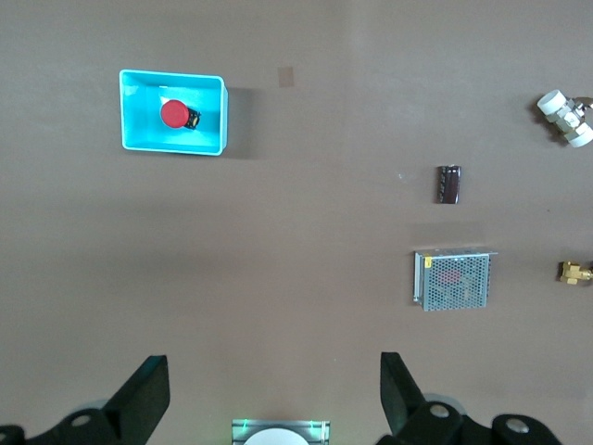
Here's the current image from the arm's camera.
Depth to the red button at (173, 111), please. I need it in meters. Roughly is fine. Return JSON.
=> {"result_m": 0.49}
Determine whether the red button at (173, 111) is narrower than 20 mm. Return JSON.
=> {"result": false}
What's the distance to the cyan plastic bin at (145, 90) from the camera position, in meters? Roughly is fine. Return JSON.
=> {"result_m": 0.55}
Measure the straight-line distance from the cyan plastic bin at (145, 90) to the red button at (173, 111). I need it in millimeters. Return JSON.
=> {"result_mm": 103}
